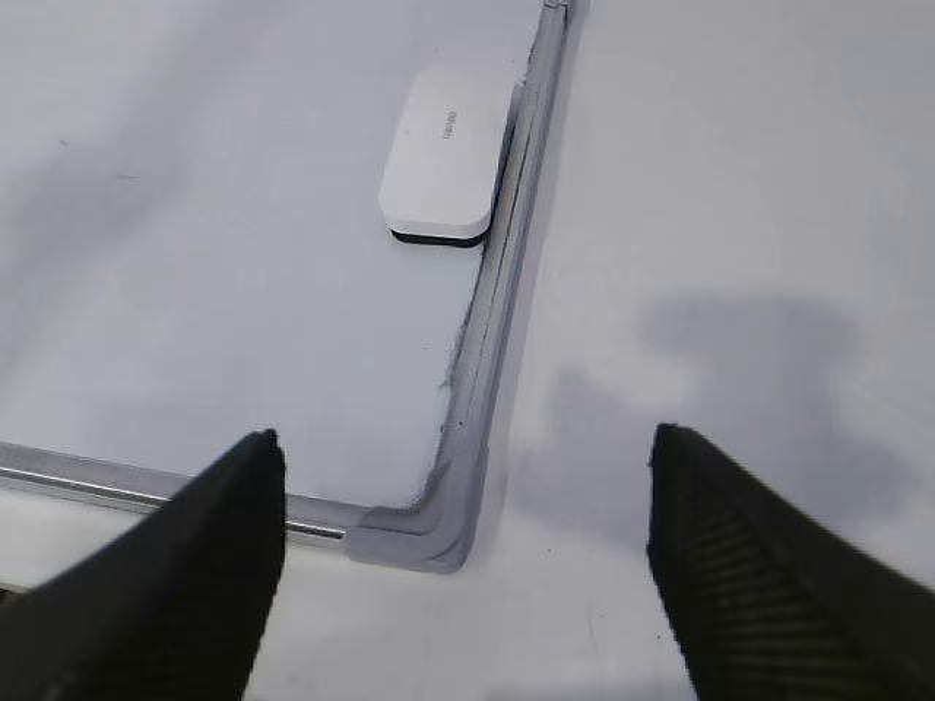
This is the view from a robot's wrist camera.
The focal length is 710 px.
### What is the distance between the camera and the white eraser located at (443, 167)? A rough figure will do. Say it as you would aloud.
Sixteen inches

